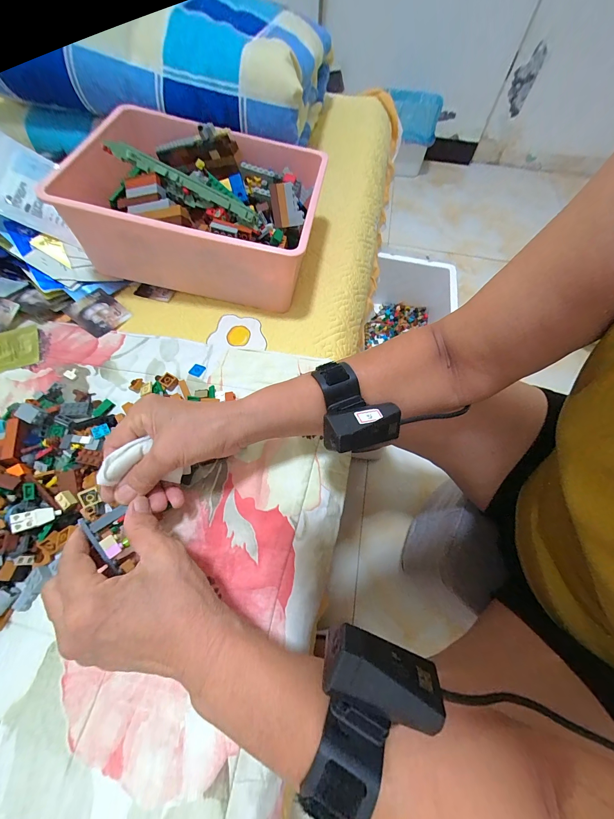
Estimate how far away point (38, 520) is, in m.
0.278
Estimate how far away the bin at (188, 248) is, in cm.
43.6
